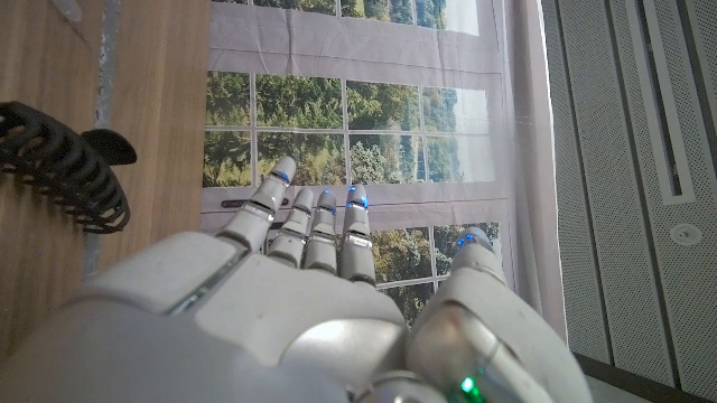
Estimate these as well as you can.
The surface at 433,28 from the surface at 456,127, distance? 25.0 centimeters
how much further is the surface at 629,101 than the surface at 191,163 from the cam 61.6 centimeters
Relative to the camera, is the surface at 433,28 nearer than the surface at 615,66? yes
does the camera sit more than 20 centimeters from the surface at 342,118 yes
Give me the range from the camera to the surface at 456,127. 64.8 centimeters
Find the distance between the surface at 565,149 and the camera. 127.1 centimeters
